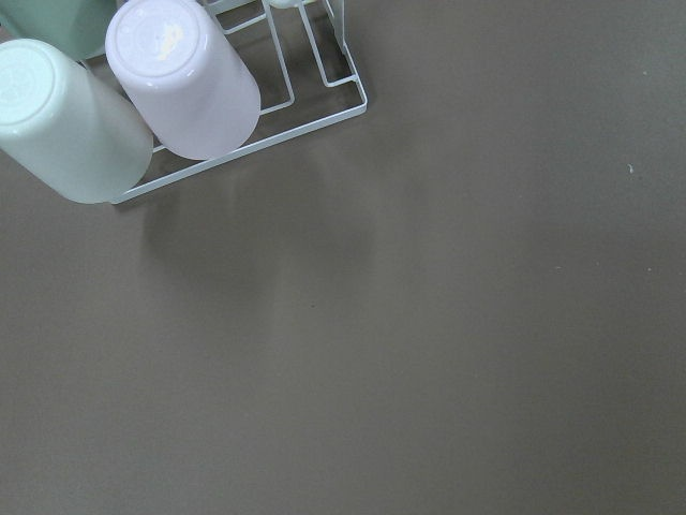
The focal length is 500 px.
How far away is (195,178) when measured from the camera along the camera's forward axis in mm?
416

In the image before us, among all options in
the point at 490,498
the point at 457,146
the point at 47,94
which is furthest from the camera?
the point at 457,146

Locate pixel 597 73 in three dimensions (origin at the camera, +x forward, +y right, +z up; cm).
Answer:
(42.6, 21.8, 16.0)

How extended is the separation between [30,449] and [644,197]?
534 mm

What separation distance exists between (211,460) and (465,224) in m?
0.275

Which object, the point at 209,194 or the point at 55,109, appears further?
the point at 209,194

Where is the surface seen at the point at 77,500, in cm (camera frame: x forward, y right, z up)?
(38.3, -20.5, -18.5)

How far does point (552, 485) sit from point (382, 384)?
0.497ft

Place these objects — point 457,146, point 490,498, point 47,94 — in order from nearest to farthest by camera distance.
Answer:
point 47,94, point 490,498, point 457,146

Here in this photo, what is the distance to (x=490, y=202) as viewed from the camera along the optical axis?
16.22 inches

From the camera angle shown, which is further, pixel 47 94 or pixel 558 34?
pixel 558 34

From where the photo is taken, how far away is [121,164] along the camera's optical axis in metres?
0.309

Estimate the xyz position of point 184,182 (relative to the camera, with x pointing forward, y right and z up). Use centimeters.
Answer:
(41.5, -13.2, 6.4)

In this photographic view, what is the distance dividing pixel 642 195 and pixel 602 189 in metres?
0.033

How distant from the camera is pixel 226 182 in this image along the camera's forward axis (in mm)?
415

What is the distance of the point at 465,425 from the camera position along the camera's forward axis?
1.278 ft

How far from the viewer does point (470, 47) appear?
0.429 m

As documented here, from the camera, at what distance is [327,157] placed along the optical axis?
1.369 ft

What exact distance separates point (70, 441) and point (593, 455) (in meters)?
0.408

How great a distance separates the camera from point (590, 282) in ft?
1.324

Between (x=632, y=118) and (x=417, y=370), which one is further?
(x=632, y=118)

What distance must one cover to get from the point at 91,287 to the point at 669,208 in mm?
478

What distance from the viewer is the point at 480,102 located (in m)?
0.423
